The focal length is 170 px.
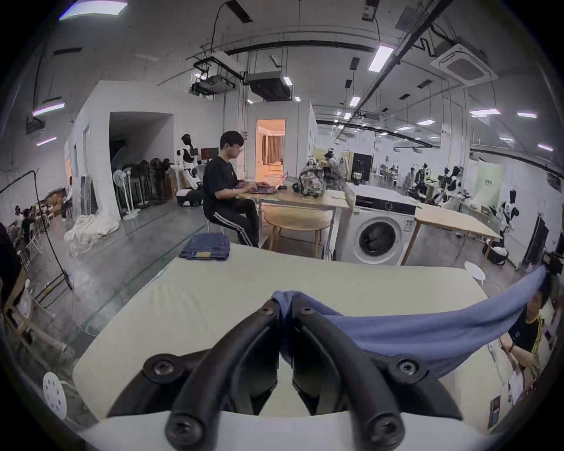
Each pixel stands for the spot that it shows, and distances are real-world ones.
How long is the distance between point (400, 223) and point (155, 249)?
2.881m

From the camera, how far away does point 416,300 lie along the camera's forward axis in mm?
590

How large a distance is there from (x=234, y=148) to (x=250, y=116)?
5.345 meters

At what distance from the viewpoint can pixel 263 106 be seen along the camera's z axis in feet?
17.016

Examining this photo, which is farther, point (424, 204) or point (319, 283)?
point (424, 204)

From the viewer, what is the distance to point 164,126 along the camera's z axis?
338.7 centimetres

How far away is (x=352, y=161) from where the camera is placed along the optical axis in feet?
22.774

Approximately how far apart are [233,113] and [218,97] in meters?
0.947

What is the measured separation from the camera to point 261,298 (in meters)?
0.643

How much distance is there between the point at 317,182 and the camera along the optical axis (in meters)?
1.462

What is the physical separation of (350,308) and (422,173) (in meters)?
6.860

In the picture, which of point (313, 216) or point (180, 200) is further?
point (180, 200)

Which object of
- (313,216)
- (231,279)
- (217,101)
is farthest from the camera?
(217,101)

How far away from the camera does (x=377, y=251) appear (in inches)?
54.98

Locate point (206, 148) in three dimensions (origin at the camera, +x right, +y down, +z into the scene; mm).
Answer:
(-2356, -2393, 4483)

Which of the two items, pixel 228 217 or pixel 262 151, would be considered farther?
pixel 262 151

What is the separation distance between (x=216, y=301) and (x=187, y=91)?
6251mm

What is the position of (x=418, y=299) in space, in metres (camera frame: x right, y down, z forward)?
(0.673, 0.363, 0.595)

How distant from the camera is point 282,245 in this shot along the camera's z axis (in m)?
2.101

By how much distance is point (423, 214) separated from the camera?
4.101 feet

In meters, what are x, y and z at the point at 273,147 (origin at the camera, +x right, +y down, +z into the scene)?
(-0.377, -3.169, 6.329)

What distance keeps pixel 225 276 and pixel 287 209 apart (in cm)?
137.6

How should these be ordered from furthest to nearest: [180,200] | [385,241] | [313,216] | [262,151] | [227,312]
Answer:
[262,151] > [180,200] > [313,216] > [385,241] > [227,312]
